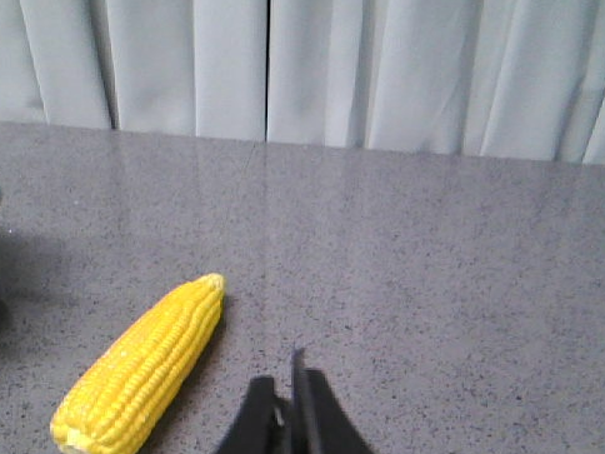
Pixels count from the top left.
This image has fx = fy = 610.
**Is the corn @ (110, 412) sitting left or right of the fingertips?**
Left.

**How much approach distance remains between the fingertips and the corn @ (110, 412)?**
Roughly 18 cm.

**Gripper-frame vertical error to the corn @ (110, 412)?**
Down: 13 cm.

